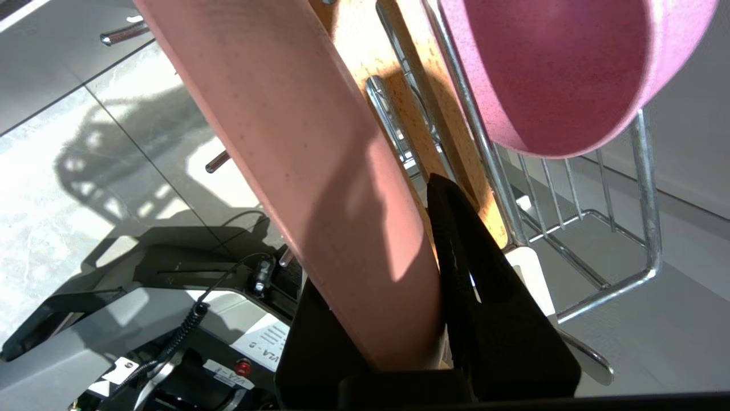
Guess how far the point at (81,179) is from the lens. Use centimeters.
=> About 72.3 centimeters.
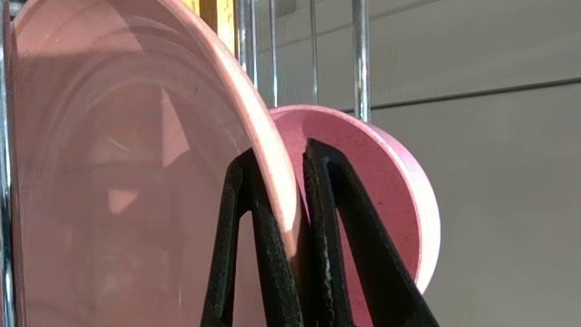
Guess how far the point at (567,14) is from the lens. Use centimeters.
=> About 33.7 centimeters.
